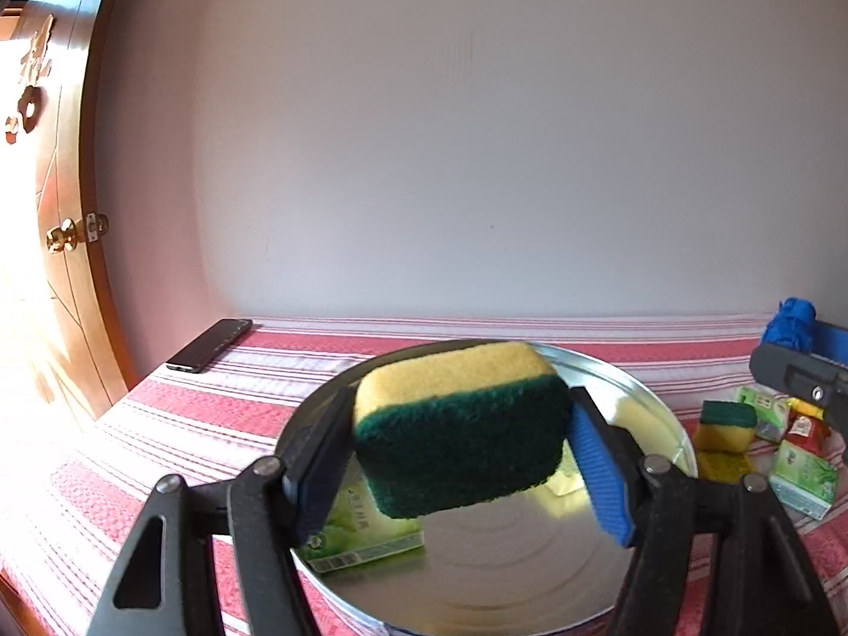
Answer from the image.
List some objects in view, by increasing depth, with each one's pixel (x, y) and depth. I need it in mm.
1. green box: [355, 532], 166 mm
2. black smartphone: [196, 355], 394 mm

